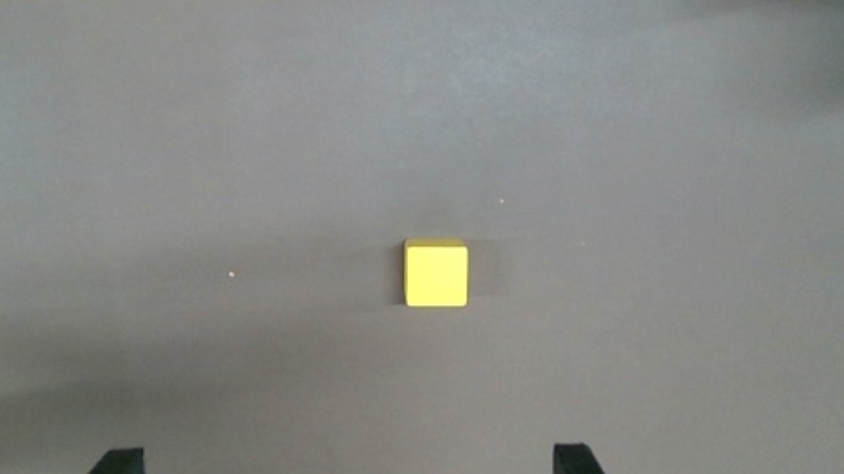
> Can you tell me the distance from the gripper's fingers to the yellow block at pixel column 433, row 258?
410 millimetres, roughly.
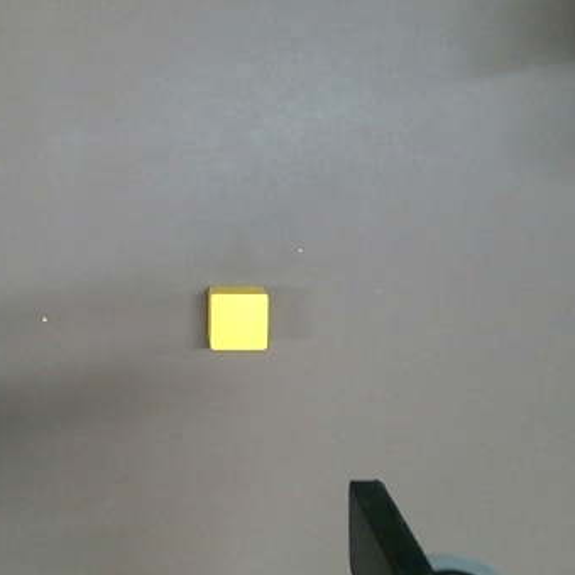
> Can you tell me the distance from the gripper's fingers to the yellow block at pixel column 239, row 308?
410 millimetres, roughly.
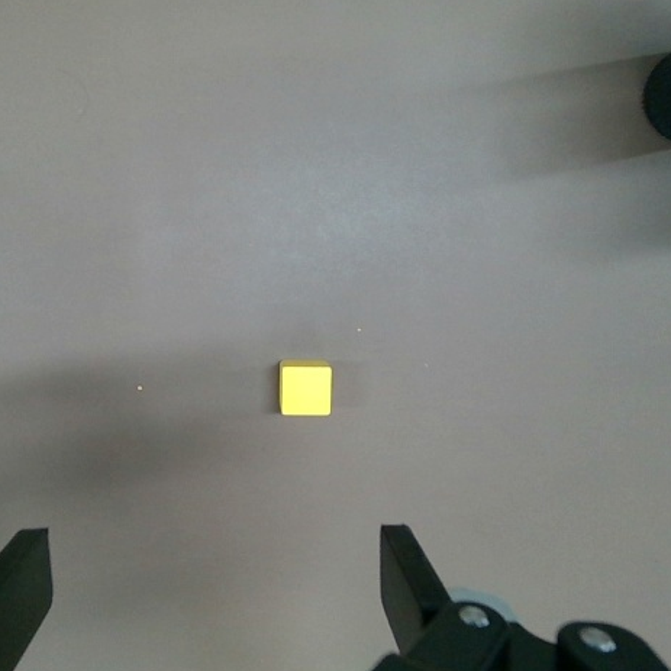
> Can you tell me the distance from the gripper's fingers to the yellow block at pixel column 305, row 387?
412 millimetres, roughly.
